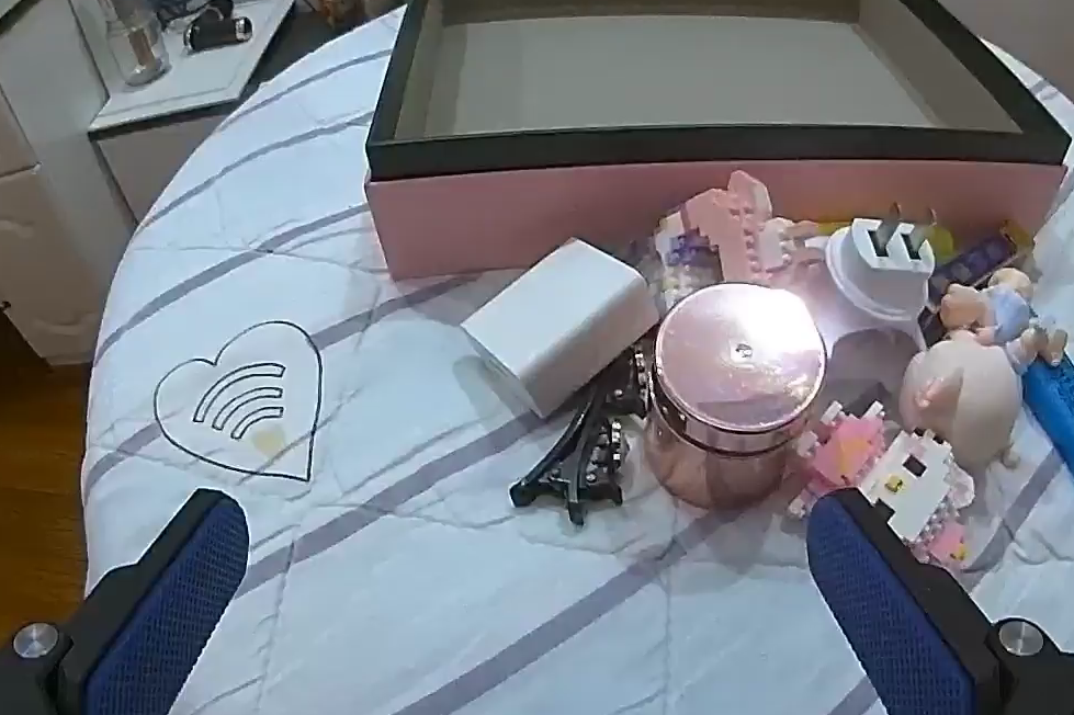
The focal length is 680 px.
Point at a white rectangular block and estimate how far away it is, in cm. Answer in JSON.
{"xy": [566, 325], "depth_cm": 19.9}
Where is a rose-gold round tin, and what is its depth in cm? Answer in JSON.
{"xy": [731, 396], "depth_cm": 15.7}
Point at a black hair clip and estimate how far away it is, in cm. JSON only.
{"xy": [577, 462], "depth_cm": 18.8}
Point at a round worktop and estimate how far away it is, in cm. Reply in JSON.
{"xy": [429, 621], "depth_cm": 16.6}
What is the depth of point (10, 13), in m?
0.738
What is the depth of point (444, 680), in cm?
15.4
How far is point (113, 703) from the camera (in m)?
0.060
